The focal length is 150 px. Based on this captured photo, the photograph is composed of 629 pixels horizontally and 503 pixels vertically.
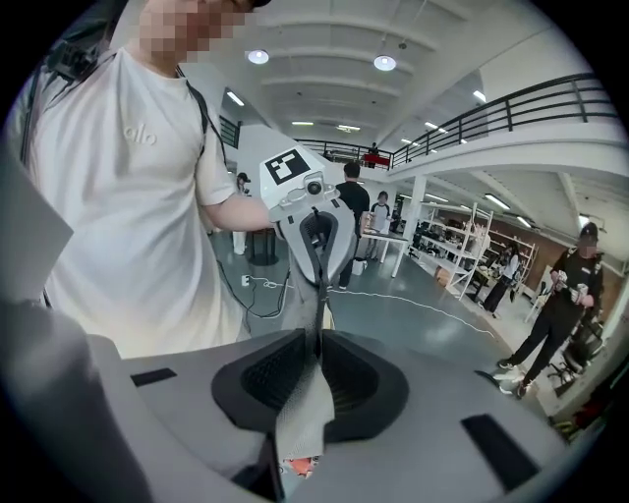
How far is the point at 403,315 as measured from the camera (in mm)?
1595

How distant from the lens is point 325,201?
0.209 m

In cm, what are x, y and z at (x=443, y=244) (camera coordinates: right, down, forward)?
(271.7, -27.6, 253.0)

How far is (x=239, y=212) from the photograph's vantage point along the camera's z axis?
32.3 centimetres

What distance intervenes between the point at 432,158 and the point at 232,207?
404.9cm

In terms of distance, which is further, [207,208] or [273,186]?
[207,208]

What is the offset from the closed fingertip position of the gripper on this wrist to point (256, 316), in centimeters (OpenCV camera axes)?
(-60.3, 57.6, 134.6)

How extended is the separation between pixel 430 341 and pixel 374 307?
75.0cm

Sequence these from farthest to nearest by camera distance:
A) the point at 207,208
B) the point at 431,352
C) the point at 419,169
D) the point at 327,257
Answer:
the point at 419,169 > the point at 431,352 > the point at 207,208 > the point at 327,257

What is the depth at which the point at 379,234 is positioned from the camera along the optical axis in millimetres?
2328

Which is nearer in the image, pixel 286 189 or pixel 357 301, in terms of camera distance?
pixel 286 189

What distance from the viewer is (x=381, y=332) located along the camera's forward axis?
4.464 ft

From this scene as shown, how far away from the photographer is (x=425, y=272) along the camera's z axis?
2.783 m

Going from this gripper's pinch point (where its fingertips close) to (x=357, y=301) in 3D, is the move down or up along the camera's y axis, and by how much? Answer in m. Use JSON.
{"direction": "down", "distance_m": 0.509}

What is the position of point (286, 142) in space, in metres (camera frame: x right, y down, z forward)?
(-0.766, -3.199, 3.524)

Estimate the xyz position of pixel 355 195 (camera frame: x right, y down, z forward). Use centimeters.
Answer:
(45.5, -67.4, 153.6)

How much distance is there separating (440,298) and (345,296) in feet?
5.448

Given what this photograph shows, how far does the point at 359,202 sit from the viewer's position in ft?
5.110

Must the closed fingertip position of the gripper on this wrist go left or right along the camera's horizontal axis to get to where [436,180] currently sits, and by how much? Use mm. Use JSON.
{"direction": "right", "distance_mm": 3552}

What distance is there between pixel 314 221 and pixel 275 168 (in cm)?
10.1

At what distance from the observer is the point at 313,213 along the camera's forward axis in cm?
20.5

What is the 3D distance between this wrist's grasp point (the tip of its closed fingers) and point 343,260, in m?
0.089

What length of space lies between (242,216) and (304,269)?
24.9cm

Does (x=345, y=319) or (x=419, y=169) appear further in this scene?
(x=419, y=169)

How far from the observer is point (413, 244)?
11.620 ft

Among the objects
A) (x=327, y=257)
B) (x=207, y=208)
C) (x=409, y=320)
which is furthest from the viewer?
(x=409, y=320)

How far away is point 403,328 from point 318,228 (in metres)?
1.750
